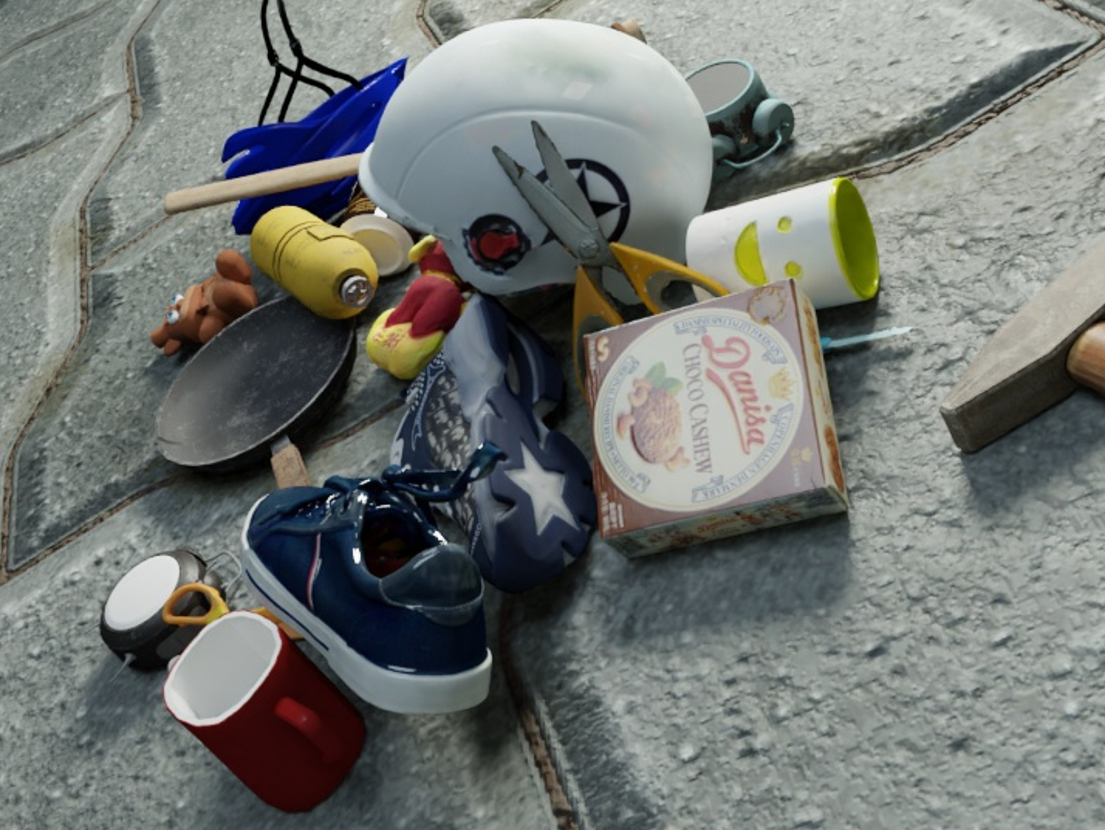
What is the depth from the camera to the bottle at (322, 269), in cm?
122.1
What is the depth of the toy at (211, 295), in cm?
136.9
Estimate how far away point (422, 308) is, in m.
1.128
